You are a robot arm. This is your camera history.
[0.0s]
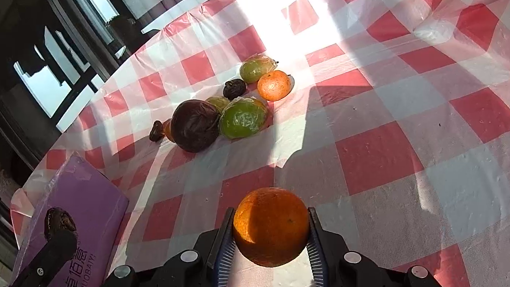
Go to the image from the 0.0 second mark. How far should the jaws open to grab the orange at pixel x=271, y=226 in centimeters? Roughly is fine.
3cm

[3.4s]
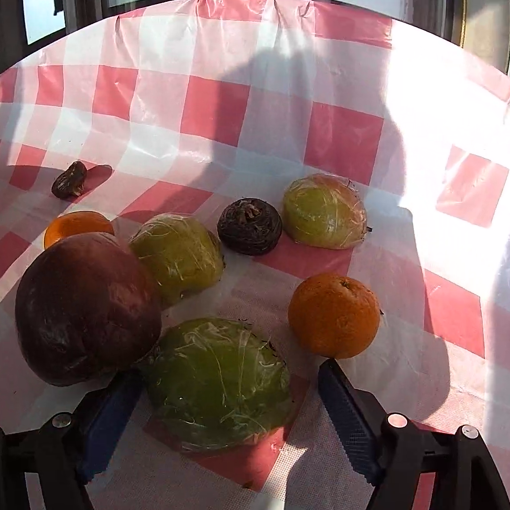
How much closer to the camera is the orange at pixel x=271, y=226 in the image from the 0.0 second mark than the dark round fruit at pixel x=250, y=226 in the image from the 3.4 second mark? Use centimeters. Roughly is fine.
6cm

